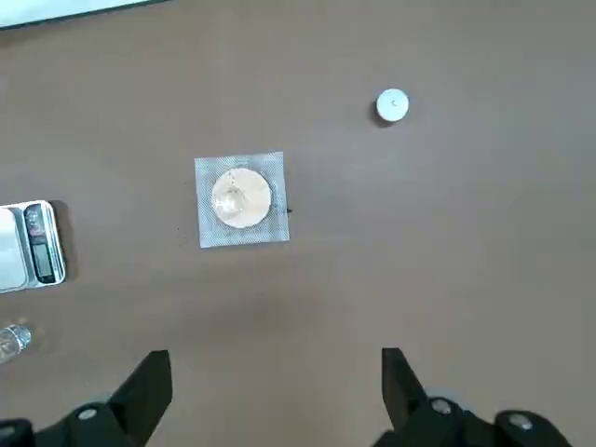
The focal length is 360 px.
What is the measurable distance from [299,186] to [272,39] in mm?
257

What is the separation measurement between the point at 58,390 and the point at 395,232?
678mm

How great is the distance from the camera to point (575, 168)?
2.036 feet

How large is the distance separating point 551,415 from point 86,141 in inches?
38.05

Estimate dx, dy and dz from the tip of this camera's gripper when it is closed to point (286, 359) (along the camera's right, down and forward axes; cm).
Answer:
(-1.5, 18.9, 49.3)

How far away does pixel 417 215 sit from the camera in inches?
24.82

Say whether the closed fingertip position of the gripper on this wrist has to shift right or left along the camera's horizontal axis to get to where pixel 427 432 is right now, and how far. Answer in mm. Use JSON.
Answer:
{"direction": "right", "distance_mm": 39}

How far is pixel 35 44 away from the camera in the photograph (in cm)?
62.4

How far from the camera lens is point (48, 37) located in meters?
0.62

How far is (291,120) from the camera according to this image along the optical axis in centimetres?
62.4

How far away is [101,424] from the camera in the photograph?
9.2cm

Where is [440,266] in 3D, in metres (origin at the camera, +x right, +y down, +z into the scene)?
(0.248, 0.074, 0.635)

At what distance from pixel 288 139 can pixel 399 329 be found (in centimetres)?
39.0

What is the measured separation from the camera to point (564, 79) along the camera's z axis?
61.2 centimetres

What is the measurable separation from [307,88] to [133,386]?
58.8 centimetres

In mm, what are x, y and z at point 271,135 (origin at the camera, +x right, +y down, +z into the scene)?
(-48, -156, 626)

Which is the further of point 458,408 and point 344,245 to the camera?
point 344,245

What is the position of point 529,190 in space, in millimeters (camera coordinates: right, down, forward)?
(402, -60, 624)

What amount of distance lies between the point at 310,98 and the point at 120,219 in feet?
1.30

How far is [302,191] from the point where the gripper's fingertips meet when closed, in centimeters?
48.9

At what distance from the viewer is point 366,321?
64.2cm

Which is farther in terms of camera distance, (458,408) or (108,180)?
(108,180)

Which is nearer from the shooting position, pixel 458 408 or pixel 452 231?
pixel 458 408

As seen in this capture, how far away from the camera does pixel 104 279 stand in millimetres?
645

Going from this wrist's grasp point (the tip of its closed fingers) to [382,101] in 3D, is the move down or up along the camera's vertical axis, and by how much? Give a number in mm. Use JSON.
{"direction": "up", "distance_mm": 256}
